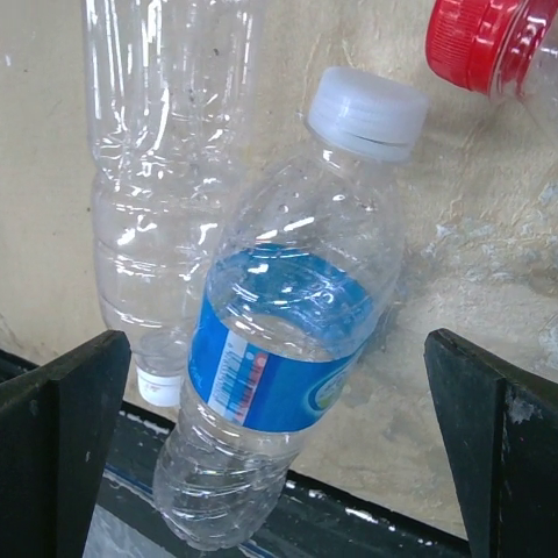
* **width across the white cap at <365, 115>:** 20 mm
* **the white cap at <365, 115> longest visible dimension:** 30 mm
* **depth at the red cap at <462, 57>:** 110 mm
